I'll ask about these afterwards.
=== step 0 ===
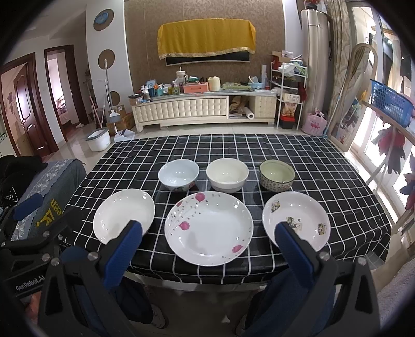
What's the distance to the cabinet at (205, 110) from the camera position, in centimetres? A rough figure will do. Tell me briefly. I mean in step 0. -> Roughly 174 centimetres.
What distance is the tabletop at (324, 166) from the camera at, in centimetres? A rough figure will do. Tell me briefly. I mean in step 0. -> About 50 centimetres.
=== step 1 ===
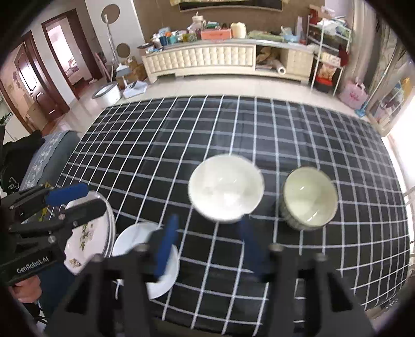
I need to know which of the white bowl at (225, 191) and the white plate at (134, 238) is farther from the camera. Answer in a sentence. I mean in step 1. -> The white bowl is deeper.
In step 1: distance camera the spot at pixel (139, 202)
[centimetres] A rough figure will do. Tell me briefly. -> Depth: 30 centimetres.
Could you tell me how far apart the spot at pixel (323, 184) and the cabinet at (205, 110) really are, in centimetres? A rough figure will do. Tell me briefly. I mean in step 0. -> Straight line: 159 centimetres.
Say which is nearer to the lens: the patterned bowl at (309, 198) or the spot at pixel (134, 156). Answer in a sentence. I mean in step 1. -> The patterned bowl at (309, 198) is closer to the camera.
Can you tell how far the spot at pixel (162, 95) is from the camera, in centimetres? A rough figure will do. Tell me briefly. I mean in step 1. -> Roughly 133 centimetres.
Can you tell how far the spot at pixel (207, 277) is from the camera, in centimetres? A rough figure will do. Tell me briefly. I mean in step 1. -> Approximately 22 centimetres.
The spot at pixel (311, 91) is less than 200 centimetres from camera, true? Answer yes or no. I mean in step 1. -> Yes
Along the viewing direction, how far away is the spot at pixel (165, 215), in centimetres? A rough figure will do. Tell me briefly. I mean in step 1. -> About 28 centimetres.
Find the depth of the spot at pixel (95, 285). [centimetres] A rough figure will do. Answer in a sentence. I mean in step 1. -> The camera is 4 centimetres from the spot at pixel (95, 285).
